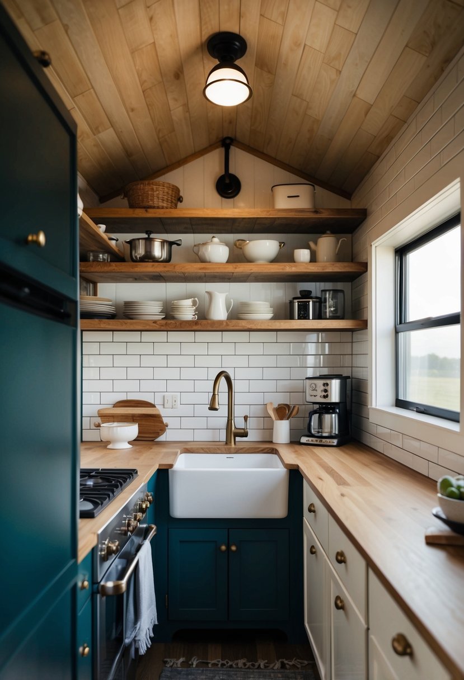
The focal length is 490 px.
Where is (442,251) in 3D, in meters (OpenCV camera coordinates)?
(0.92, -0.39, 2.14)

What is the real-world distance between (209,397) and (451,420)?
153cm

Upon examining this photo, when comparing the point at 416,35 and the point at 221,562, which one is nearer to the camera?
the point at 416,35

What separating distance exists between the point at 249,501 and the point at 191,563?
43 centimetres

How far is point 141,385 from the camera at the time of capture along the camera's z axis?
3.12 meters

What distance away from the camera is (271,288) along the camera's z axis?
10.3ft

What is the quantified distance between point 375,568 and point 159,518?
1505 mm

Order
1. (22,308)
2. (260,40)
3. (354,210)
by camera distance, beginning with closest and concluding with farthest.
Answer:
(22,308) < (260,40) < (354,210)

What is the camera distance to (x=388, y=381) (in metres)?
2.66

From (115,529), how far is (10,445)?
0.84 m

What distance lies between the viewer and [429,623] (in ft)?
3.03

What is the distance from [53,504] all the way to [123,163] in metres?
2.24

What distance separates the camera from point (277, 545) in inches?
97.0

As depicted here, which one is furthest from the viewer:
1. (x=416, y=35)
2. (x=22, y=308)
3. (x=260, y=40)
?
(x=260, y=40)

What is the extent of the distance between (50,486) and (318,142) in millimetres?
2334

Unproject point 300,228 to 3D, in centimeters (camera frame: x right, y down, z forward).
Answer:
(43, -70, 308)

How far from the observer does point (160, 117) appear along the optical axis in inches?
103

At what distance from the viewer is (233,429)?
9.73 ft

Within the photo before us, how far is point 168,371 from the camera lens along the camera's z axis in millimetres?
3119

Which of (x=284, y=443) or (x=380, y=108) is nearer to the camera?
(x=380, y=108)

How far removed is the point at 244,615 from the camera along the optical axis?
244cm

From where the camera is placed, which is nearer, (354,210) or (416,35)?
(416,35)

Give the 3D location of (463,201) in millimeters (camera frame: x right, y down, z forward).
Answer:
(781, -467, 1650)
